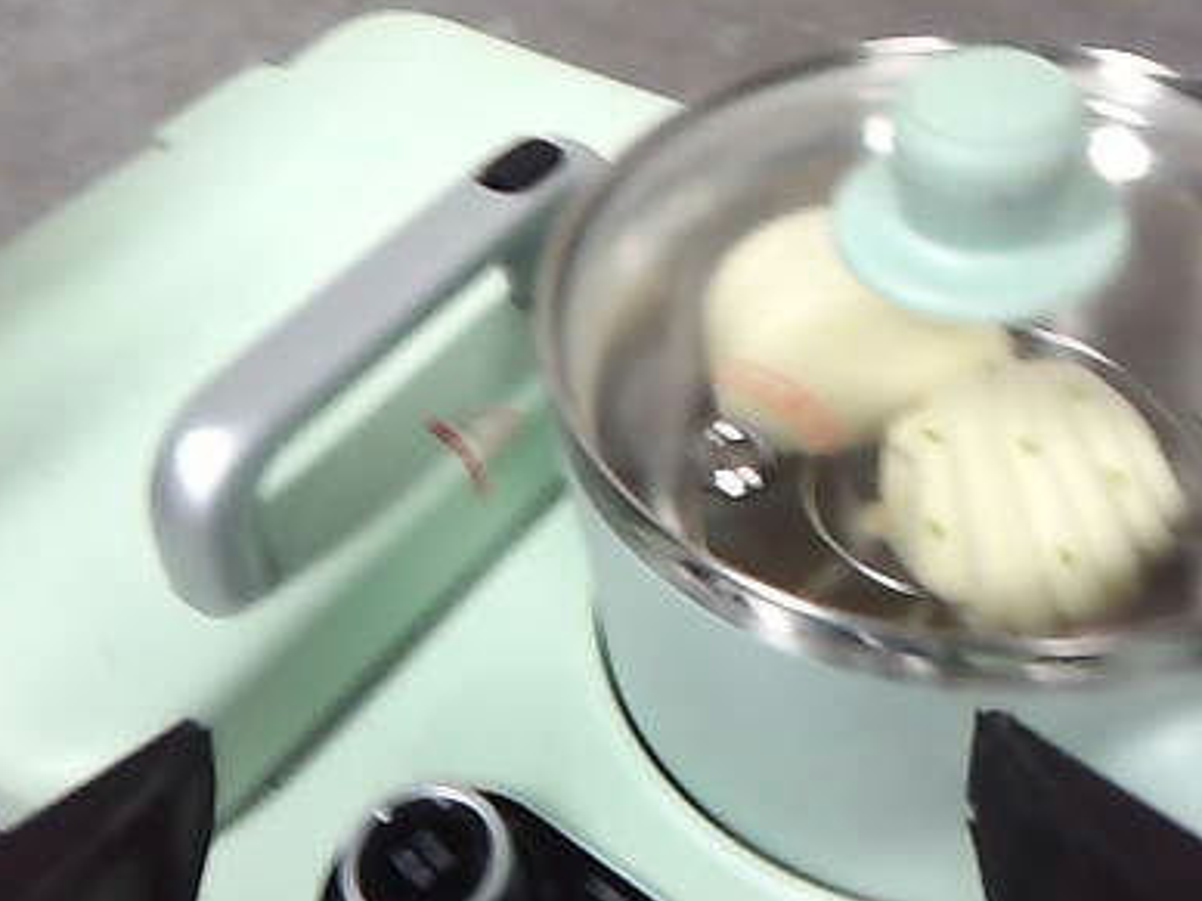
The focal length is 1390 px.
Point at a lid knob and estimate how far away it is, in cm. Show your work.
Pixel: (983, 218)
Edge pixels: (919, 68), (1019, 321)
Size in the image = √((1019 - 919)² + (321 - 68)²) = 272 px
Real size ≈ 4.5 cm
Depth = focal length × real size / size in the image = 1390 × 4.5 / 272 = 23.0 cm
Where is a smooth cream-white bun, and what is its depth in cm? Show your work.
Pixel: (813, 357)
Edge pixels: (717, 272), (909, 403)
Size in the image = √((909 - 717)² + (403 - 272)²) = 232 px
Real size ≈ 4.9 cm
Depth = focal length × real size / size in the image = 1390 × 4.9 / 232 = 29.4 cm
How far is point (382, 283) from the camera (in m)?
0.300
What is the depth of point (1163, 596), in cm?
25.3
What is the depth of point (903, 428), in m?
0.282
